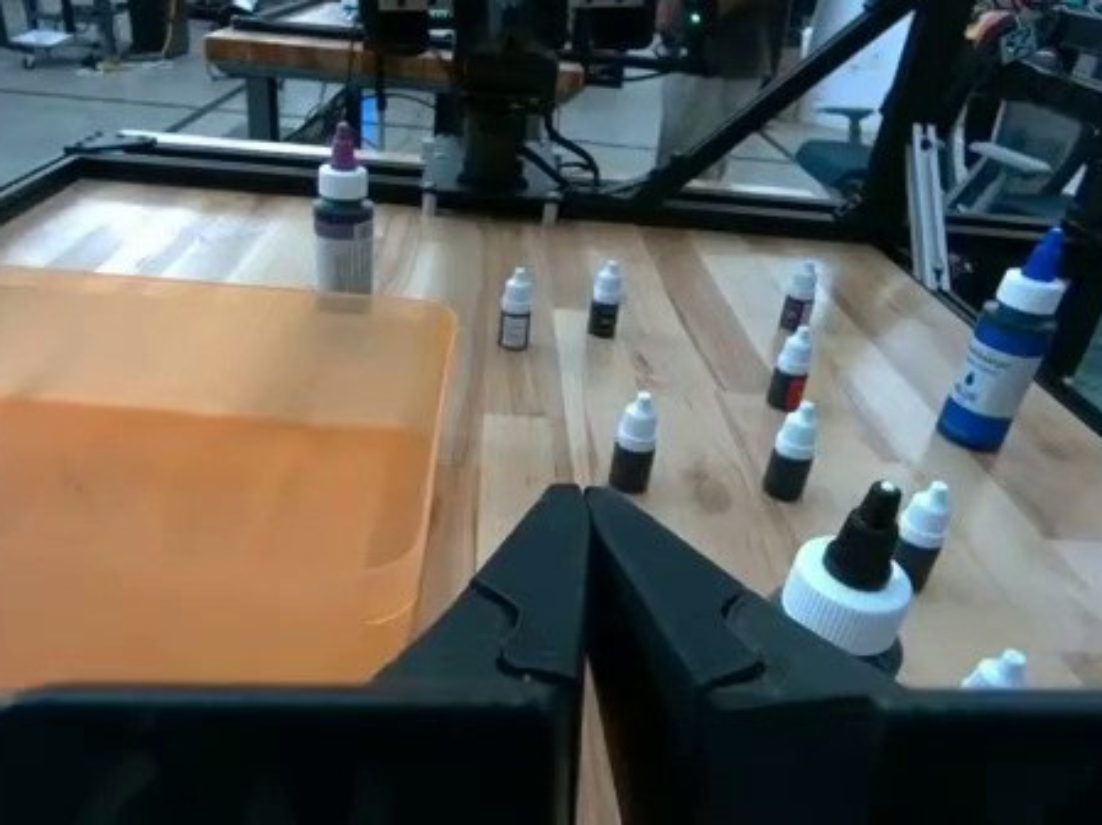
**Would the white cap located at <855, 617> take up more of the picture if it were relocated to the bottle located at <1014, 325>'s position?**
No

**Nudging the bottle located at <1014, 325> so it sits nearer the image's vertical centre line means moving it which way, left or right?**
Left

